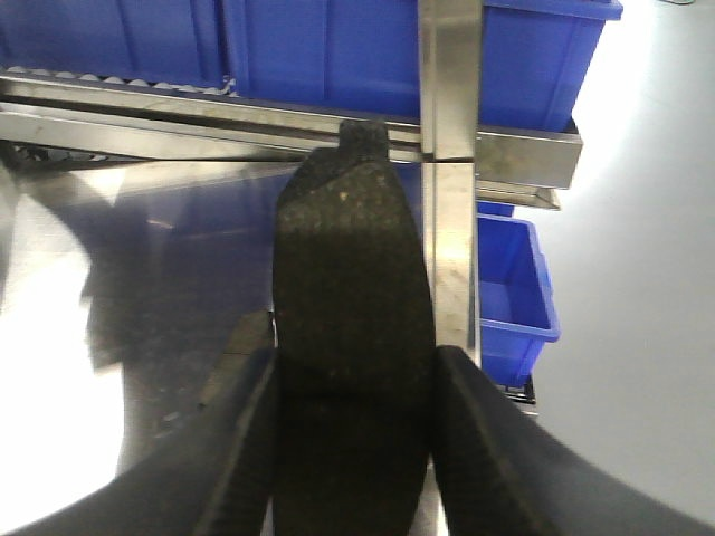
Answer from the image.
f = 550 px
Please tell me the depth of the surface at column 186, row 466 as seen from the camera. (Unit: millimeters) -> approx. 75 millimeters
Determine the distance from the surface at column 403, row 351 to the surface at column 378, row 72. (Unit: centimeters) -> approx. 63.2 centimeters
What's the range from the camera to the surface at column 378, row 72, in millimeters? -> approx. 695 millimeters
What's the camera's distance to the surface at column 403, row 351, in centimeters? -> approx. 11.3 centimeters
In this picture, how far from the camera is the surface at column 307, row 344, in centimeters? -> approx. 11.3 centimeters
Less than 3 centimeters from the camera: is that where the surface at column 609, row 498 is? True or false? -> false
